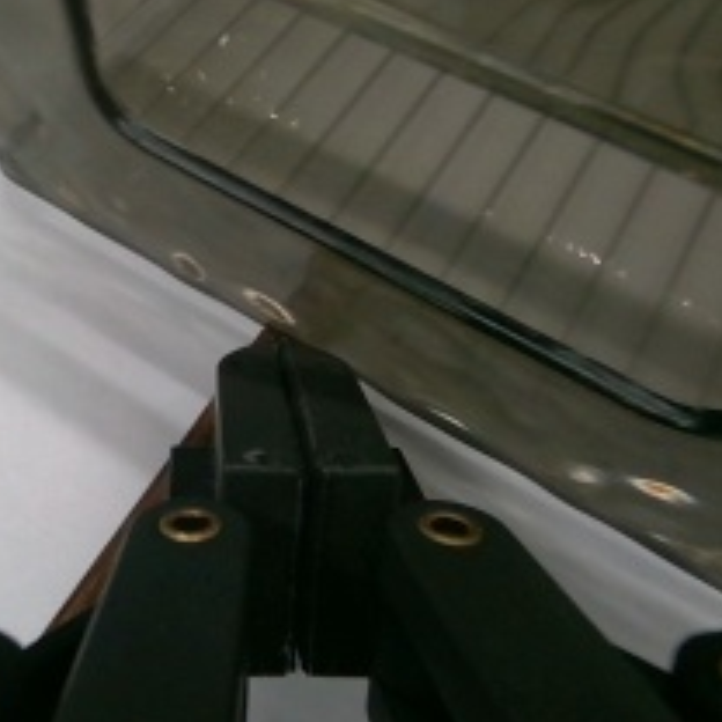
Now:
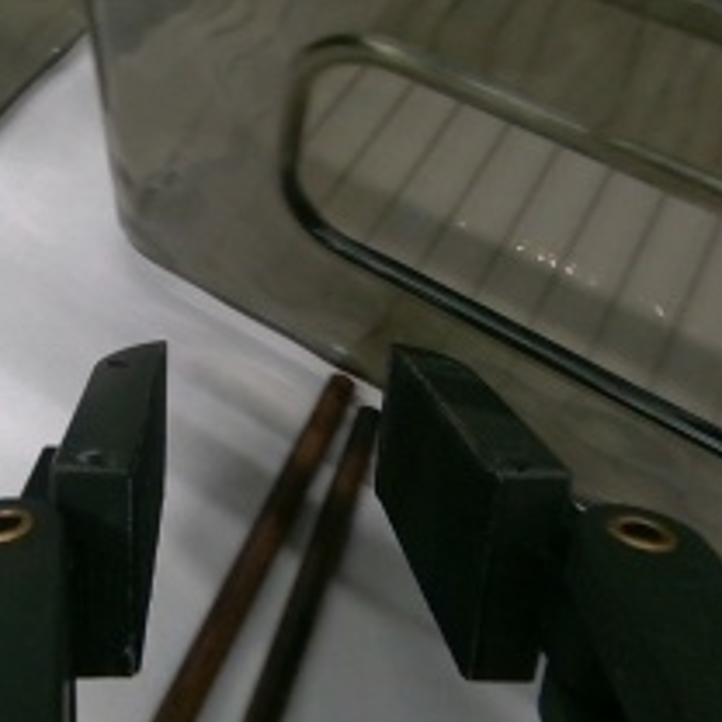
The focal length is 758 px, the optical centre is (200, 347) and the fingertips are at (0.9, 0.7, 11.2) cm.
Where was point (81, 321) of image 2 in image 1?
out of view
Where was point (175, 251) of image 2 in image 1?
[34, 173]
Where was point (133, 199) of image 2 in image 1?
out of view
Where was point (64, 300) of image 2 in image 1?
out of view
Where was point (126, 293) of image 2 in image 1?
out of view
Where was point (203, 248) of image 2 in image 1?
[52, 165]
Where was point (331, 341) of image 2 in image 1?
[176, 257]
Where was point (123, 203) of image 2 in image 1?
out of view
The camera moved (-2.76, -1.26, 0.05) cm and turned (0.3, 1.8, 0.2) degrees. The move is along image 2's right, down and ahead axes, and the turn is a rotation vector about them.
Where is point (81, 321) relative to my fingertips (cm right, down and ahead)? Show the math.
Match in image 1: out of view, so can't triangulate
Estimated depth ≈ 13.1 cm
Right of the camera = (x − centre x) × depth / focal length = (81 − 200) × 13.1 / 758 = -2.1 cm
Down from the camera = (y − centre y) × depth / focal length = (321 − 347) × 13.1 / 758 = -0.4 cm
From the fingertips = (right, down, depth) − fingertips = (-2.1, -0.4, 13.1) − (0.9, 0.7, 11.2) = (-3.0, -1.1, 1.9) cm
Between the fingers? no
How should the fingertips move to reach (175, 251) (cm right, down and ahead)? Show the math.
Match in image 1: (34, 173)
Lens distortion: small
Without the rotation = (34, 173) rotated by (-0.3, -1.8, -0.2) degrees = (8, 177)
Shift in x = 8 − 175 = -167 px
Pixels from centre = 8 − 200 = -192 px
Depth = (focal length × move right − pixels from centre × move ahead) / shift = (758 × (-2.76) − (-192) × 0.05) / (-167) = (-2092.08 − (-9.6)) / (-167) = -2082.48 / (-167) = 12.5 cm
Right of the camera = (x − centre x) × depth / focal length = (175 − 200) × 12.5 / 758 = -0.4 cm
Down from the camera = (y − centre y) × depth / focal length = (251 − 347) × 12.5 / 758 = -1.6 cm
From the fingertips = (right, down, depth) − fingertips = (-0.4, -1.6, 12.5) − (0.9, 0.7, 11.2) = (-1.3, -2.3, 1.3) cm
Between the fingers? no
